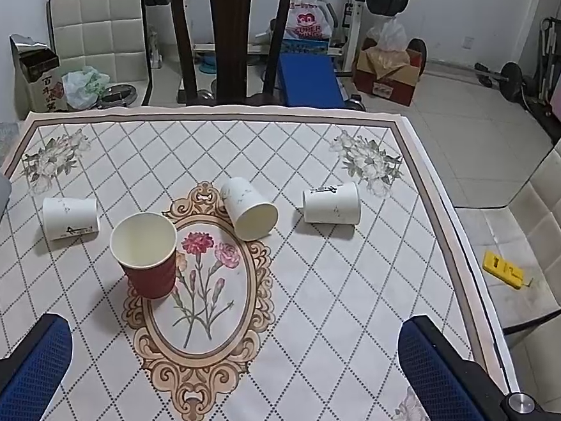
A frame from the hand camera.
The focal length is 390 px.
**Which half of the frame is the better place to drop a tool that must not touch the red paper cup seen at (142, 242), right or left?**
right

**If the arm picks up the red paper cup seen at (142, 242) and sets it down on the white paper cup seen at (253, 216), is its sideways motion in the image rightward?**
yes

